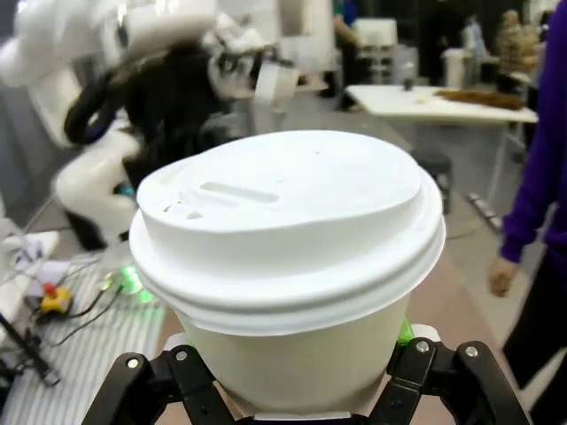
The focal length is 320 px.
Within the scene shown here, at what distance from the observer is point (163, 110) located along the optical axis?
233 millimetres

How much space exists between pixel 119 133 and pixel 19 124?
11.284 ft

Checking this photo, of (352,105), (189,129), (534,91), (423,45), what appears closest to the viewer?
(189,129)

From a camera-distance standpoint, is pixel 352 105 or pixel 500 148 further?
pixel 352 105

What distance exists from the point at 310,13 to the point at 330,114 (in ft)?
9.03

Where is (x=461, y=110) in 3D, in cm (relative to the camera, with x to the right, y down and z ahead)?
(94.8, -58.4, 147.8)

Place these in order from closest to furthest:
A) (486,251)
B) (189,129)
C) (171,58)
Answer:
(171,58) → (189,129) → (486,251)

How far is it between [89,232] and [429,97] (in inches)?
97.77

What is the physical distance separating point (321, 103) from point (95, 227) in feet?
11.78

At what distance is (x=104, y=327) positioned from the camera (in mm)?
730

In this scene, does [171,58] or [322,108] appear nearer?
[171,58]

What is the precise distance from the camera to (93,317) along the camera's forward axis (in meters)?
0.76

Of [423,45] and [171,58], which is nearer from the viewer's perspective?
[171,58]

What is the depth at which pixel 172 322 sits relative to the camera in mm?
567

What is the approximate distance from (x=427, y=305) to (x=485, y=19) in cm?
682.9

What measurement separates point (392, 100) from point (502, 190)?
5.301ft

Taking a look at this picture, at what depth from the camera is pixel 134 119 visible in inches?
9.34

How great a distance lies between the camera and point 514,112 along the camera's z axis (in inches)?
58.09

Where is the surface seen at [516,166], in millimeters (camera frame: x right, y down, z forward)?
(2476, -570, 2782)

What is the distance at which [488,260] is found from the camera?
180.0 centimetres

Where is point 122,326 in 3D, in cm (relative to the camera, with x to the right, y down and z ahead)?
(-41.6, 27.6, 73.2)

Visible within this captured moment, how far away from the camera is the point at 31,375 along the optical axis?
0.59 m

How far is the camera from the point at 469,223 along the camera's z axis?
212.5cm
